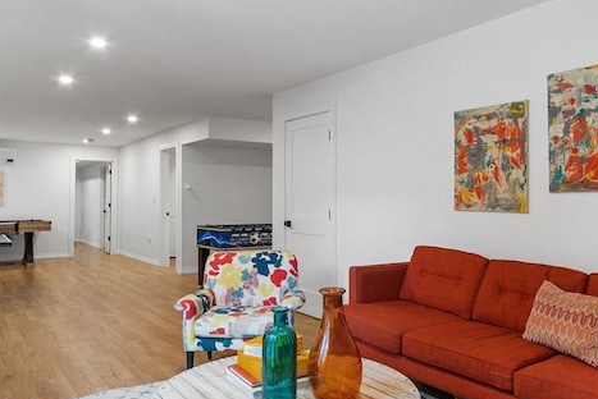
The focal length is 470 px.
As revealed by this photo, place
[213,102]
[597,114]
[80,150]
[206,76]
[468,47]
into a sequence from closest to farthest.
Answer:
[597,114] → [468,47] → [206,76] → [213,102] → [80,150]

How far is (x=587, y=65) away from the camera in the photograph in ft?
8.90

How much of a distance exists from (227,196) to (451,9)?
578 cm

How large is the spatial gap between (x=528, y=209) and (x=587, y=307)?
3.17ft

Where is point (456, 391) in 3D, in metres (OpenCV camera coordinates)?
(0.79, 0.97, 2.36)

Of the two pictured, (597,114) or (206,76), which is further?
(206,76)

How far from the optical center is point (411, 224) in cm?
380

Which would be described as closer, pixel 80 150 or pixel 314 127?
pixel 314 127

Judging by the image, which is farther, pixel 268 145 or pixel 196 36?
pixel 268 145

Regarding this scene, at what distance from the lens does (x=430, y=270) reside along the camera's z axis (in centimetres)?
322

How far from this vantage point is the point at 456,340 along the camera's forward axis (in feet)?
7.91

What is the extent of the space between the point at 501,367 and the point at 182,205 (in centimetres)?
630

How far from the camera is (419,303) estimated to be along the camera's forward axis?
3210 millimetres

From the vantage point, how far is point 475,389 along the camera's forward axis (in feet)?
7.43

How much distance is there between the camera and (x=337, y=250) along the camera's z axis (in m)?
4.57

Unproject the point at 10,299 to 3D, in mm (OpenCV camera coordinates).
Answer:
(-3432, 1198, 5674)

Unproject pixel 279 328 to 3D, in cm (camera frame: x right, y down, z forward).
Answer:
(-7, 45, 164)

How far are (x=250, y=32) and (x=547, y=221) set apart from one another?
94.8 inches

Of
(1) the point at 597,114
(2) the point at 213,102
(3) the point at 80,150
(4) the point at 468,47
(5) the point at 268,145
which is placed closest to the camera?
(1) the point at 597,114

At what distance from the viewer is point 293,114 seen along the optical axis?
5170mm

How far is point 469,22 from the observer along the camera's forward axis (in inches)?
129

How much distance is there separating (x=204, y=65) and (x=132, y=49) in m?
0.68

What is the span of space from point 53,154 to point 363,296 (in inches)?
342
